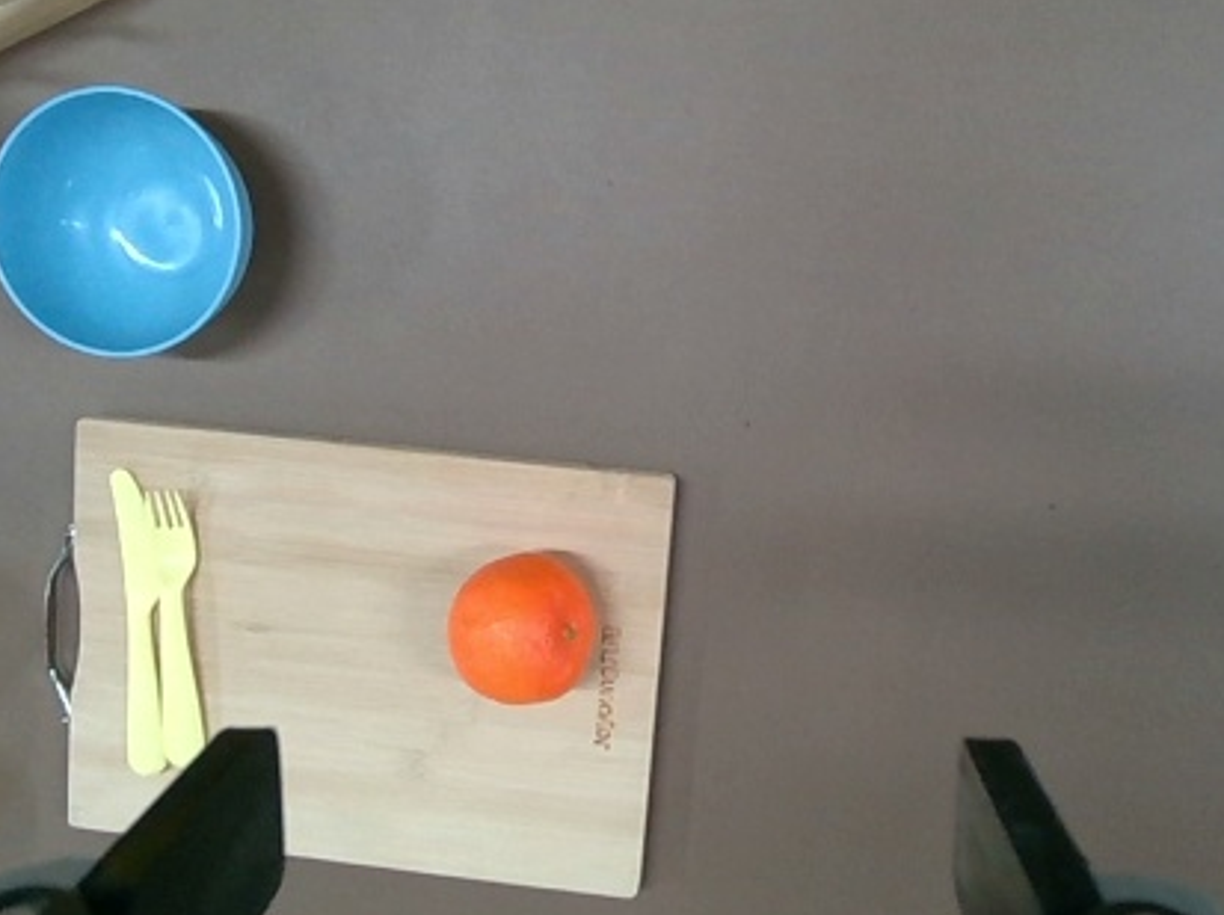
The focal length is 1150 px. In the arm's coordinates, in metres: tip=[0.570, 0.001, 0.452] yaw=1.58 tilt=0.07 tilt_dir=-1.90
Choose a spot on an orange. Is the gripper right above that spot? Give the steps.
Orange: at (523, 623)
Where the gripper would land: (729, 427)
Offset right in the image ≈ -0.097 m
Offset up in the image ≈ -0.084 m
Image right, in the arm's axes = (cos(yaw), sin(yaw)) = (cos(1.58), sin(1.58)) = (-0.009, 1.000)
Image up, in the arm's axes = (-sin(yaw), cos(yaw)) = (-1.000, -0.009)
Move = offset right × image right + offset up × image up = -0.097 × (-0.009, 1.000) + (-0.084) × (-1.000, -0.009) = (0.085, -0.096) m
Goal = tip + move = (0.570, 0.001) + (0.085, -0.096) = (0.655, -0.095) m
Distance to move = √(0.085² + (-0.096)²) = 0.128 m
Lined up (within 0.02 m)? 0.128 ≥ 0.02, so no
